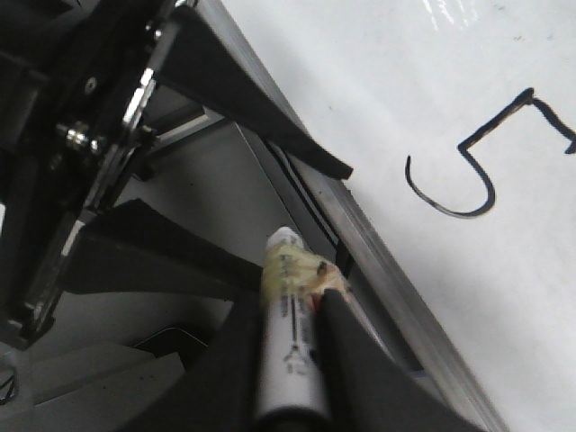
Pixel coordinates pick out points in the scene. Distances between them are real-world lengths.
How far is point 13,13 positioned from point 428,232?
191mm

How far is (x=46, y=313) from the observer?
0.156m

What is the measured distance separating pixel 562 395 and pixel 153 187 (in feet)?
4.349

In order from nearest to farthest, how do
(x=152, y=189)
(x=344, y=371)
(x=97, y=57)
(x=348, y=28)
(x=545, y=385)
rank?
1. (x=344, y=371)
2. (x=97, y=57)
3. (x=545, y=385)
4. (x=348, y=28)
5. (x=152, y=189)

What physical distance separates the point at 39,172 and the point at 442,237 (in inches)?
6.92

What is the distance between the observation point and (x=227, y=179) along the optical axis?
1.291 m

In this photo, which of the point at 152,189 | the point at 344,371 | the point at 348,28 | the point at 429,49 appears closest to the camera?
the point at 344,371

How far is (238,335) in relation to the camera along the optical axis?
3.50 inches

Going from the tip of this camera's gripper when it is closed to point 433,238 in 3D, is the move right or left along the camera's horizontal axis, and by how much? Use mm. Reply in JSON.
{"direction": "right", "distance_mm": 71}

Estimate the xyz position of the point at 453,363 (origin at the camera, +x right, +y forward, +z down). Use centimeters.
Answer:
(8.0, 22.1, 7.8)

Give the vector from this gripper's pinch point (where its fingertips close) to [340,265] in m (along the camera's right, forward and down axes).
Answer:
(0.030, 0.160, 0.006)

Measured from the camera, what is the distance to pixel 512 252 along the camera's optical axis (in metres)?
0.198

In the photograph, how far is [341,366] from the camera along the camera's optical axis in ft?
0.259

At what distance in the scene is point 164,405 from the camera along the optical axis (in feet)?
0.220

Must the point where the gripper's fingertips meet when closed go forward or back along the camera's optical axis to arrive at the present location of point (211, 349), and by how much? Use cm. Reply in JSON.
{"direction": "back", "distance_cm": 3.3}

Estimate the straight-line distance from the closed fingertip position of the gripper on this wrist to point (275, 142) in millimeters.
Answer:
71

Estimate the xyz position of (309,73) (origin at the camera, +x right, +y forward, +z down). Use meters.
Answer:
(0.011, 0.269, -0.081)

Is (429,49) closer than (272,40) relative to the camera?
Yes

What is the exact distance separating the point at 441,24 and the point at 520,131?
0.209 feet

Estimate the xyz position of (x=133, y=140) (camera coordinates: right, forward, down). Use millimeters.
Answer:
(-55, 154, -23)

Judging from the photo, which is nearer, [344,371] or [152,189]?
[344,371]

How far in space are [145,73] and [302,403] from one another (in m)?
0.112

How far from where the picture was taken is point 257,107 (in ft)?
0.502

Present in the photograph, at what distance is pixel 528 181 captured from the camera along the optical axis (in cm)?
19.1

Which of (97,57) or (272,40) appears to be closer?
(97,57)

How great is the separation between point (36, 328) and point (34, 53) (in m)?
0.094

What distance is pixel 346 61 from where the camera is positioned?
250 mm
